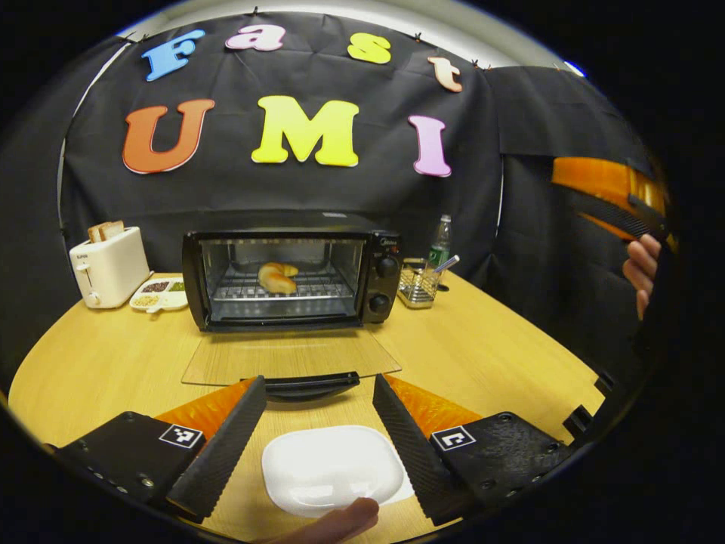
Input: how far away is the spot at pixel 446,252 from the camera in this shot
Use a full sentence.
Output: The distance between the lens and the spot at pixel 446,252 is 63.1 centimetres.
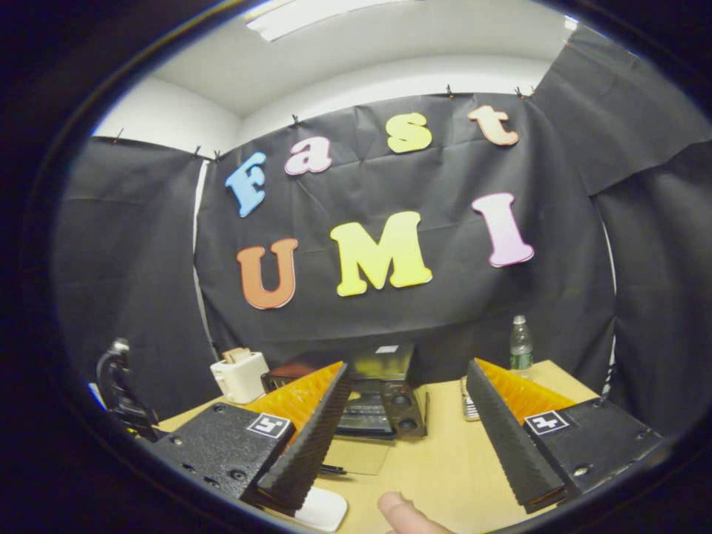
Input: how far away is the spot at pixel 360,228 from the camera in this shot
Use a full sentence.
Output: The distance between the lens and the spot at pixel 360,228 is 89.1 centimetres.
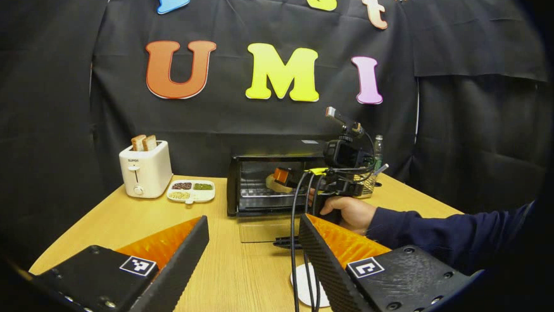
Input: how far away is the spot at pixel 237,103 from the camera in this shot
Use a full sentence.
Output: The distance between the lens and the spot at pixel 237,103 is 79.4 centimetres.
